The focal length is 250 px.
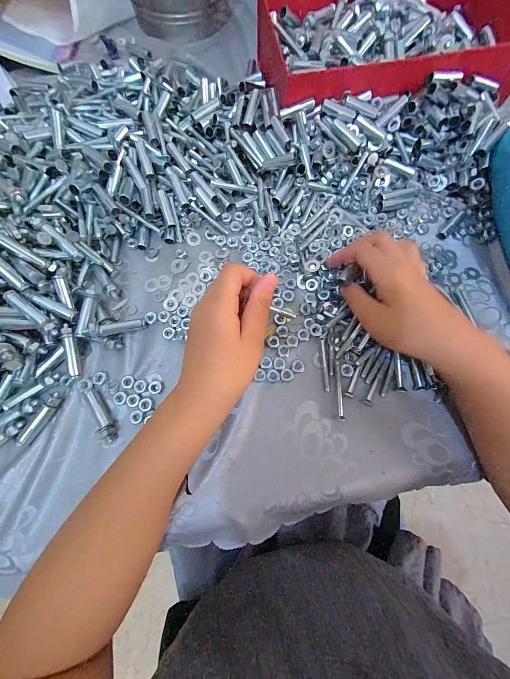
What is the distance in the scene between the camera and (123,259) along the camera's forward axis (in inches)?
11.52

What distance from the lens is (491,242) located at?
295mm

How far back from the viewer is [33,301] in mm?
241

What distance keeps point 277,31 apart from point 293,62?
0.039 metres

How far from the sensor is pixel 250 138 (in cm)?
29.8

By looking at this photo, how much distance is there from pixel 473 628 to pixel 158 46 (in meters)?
0.932

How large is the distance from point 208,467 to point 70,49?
62.6cm

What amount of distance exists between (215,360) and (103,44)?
1.772ft

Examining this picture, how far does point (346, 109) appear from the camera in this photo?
0.280 meters

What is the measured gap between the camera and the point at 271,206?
0.295 metres

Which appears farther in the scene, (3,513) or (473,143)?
(473,143)

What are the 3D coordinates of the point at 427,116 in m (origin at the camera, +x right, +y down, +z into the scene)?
(0.200, -0.258, 0.289)

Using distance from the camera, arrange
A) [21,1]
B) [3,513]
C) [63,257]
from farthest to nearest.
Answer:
[21,1], [63,257], [3,513]

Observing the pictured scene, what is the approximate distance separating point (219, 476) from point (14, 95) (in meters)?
0.547

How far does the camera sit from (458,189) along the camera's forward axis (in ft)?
0.990

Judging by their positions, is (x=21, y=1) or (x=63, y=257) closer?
(x=63, y=257)

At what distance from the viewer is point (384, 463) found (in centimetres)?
23.4

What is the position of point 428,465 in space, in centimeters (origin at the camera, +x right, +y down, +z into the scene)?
(16.4, 11.9, 23.5)

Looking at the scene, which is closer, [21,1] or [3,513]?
[3,513]

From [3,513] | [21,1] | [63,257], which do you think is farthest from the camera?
[21,1]

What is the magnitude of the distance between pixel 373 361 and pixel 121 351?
10.27 inches

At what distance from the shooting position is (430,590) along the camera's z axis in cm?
30.0

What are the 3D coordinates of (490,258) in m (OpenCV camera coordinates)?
(0.274, -0.095, 0.290)
